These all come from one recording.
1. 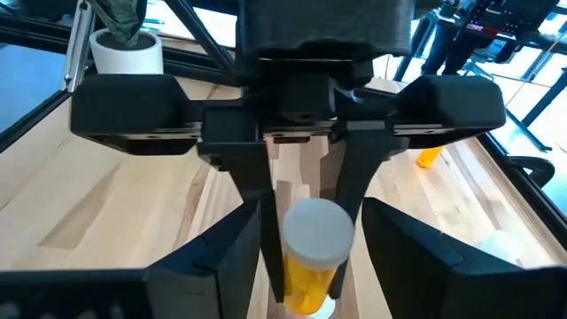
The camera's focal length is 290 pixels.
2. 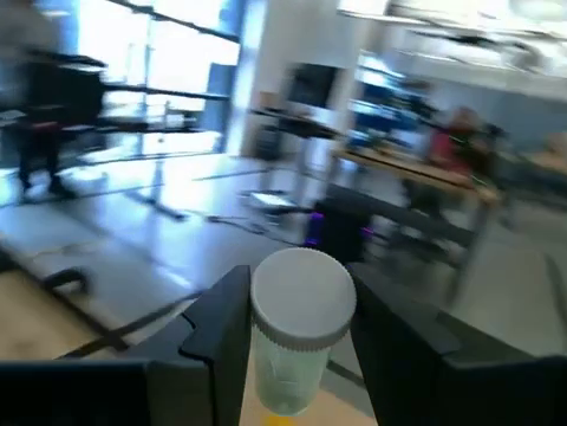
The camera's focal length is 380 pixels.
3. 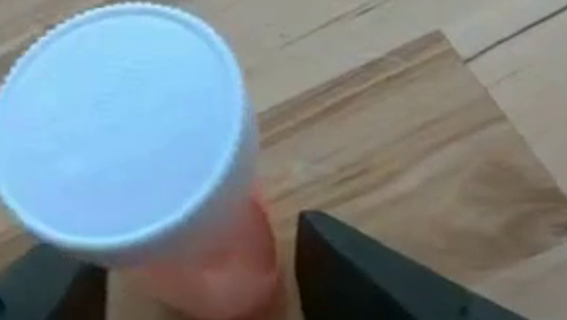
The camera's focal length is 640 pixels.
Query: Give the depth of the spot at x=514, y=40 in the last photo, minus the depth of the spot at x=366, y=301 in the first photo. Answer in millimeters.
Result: -151
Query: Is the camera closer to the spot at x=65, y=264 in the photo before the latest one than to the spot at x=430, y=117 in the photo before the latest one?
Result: yes
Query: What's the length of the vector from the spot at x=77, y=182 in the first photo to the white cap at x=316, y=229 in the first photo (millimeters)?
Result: 313
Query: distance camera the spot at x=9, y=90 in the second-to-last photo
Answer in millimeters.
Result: 2010
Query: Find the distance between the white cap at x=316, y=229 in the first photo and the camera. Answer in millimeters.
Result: 109
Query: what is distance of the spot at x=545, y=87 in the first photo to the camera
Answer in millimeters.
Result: 2743
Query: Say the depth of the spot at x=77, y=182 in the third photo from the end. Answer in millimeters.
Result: 309
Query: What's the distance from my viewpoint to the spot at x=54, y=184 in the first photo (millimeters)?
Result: 301
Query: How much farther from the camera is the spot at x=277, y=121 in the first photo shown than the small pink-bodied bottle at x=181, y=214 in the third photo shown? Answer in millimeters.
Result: 72
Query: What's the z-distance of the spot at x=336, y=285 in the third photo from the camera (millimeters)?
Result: 91
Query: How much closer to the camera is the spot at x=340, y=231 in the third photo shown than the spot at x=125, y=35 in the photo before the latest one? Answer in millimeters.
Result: 3273
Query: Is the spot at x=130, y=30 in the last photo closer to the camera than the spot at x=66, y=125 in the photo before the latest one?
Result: yes
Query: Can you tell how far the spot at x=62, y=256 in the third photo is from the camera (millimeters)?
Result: 81
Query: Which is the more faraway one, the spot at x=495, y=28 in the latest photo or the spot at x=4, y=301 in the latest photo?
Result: spot at x=495, y=28 in the latest photo
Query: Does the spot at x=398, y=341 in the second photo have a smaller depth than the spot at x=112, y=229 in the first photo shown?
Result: yes
